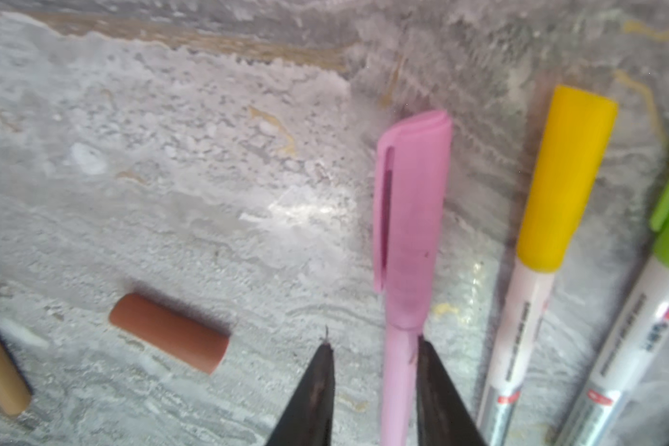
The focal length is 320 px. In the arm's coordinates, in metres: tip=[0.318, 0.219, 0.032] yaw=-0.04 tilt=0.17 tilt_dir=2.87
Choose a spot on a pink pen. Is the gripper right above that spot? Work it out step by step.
Pink pen: pixel (410, 276)
Where the gripper would land: (377, 314)
Offset right in the picture ≈ 0.010 m
Offset up in the picture ≈ 0.025 m
Picture right, in the arm's axes = (cos(yaw), sin(yaw)) = (cos(-0.04), sin(-0.04)) = (0.999, -0.040)
Picture up, in the arm's axes = (-sin(yaw), cos(yaw)) = (0.040, 0.999)
Move = offset right · picture right + offset up · picture up = 0.010 · (0.999, -0.040) + 0.025 · (0.040, 0.999) = (0.011, 0.025) m
New position = tip + move = (0.318, 0.219) + (0.011, 0.025) = (0.329, 0.244) m
Length of the move = √(0.011² + 0.025²) = 0.027 m
Lined up (within 0.02 m)? 0.027 ≥ 0.02, so no
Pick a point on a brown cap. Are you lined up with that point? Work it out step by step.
Brown cap: pixel (173, 333)
Where the gripper would land: (377, 314)
Offset right in the picture ≈ -0.074 m
Offset up in the picture ≈ -0.012 m
Picture right, in the arm's axes = (cos(yaw), sin(yaw)) = (cos(-0.04), sin(-0.04)) = (0.999, -0.040)
Picture up, in the arm's axes = (-sin(yaw), cos(yaw)) = (0.040, 0.999)
Move = offset right · picture right + offset up · picture up = -0.074 · (0.999, -0.040) + (-0.012) · (0.040, 0.999) = (-0.074, -0.009) m
New position = tip + move = (0.318, 0.219) + (-0.074, -0.009) = (0.244, 0.210) m
Length of the move = √((-0.074)² + (-0.009)²) = 0.075 m
Lined up (within 0.02 m)? 0.075 ≥ 0.02, so no
